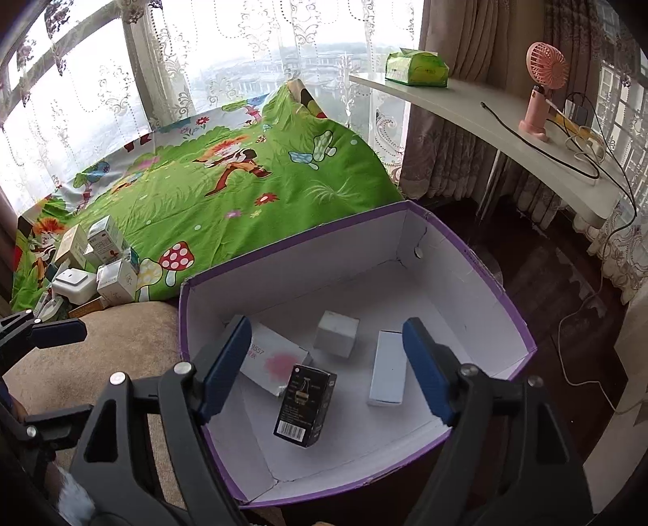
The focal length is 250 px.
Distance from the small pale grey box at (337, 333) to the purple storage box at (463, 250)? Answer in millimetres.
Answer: about 171mm
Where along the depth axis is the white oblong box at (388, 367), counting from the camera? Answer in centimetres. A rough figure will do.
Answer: about 24cm
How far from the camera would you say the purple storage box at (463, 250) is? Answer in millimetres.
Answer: about 252mm
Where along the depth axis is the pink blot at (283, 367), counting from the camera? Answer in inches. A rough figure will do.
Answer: about 10in
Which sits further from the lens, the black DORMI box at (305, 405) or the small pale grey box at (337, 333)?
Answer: the small pale grey box
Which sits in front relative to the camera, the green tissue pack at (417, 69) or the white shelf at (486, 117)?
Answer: the white shelf
